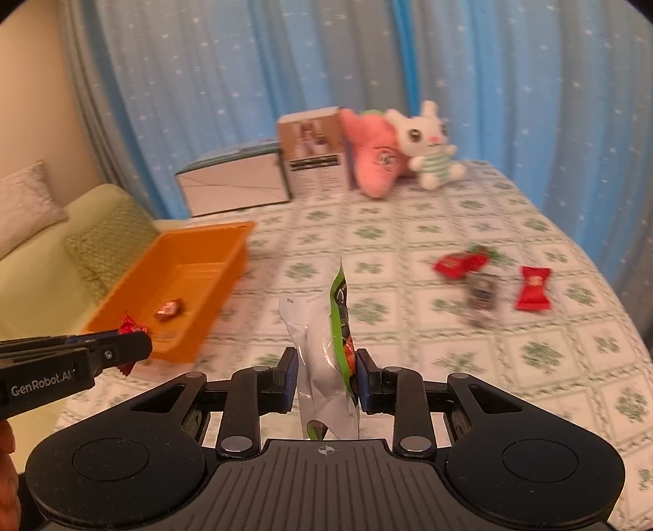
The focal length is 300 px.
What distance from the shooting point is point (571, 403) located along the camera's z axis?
0.696ft

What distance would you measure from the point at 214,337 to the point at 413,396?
0.355 m

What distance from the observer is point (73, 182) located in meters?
1.131

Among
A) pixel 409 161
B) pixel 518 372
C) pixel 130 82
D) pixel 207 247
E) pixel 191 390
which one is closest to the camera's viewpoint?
pixel 191 390

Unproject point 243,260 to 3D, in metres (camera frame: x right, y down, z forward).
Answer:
(-0.133, -0.036, 0.481)

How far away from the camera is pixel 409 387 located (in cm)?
8.3

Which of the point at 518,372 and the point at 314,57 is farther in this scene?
the point at 314,57

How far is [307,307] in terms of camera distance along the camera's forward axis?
0.151 metres

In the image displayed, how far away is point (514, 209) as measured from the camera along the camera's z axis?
485mm

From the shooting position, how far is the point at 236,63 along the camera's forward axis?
76.9 cm

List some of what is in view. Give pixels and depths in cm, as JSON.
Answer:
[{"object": "dark packet", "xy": [482, 294], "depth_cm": 32.8}]

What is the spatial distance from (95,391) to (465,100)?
983mm

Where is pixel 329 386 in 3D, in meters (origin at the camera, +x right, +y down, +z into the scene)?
(0.002, 0.044, 0.125)

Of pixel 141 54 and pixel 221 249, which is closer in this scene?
pixel 221 249

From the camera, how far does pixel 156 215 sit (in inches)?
54.64

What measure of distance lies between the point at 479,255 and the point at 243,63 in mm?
905

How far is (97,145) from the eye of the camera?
115.3 centimetres

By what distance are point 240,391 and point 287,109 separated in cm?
102.1
